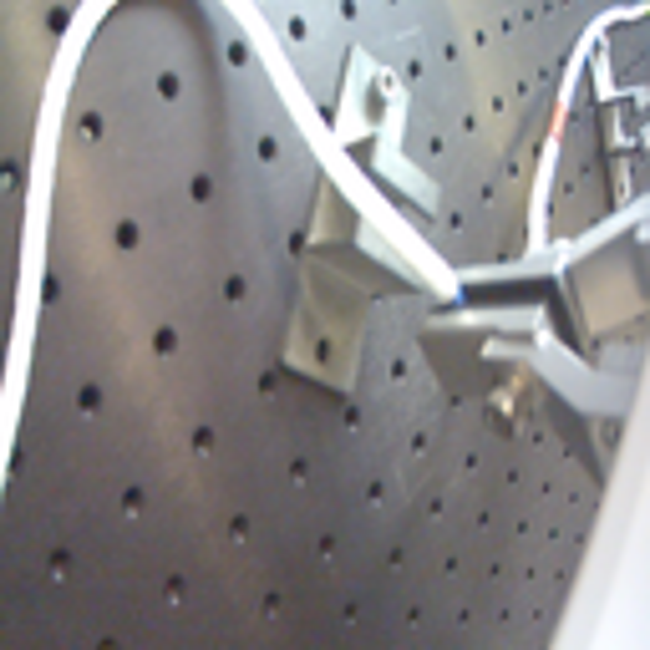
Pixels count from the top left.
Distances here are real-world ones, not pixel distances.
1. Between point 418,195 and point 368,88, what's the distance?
About 0.039 m
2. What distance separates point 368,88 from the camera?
About 0.177 m
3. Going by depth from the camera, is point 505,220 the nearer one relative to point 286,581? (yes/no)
No
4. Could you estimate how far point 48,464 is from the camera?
About 0.121 m
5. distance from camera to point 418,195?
About 0.158 m
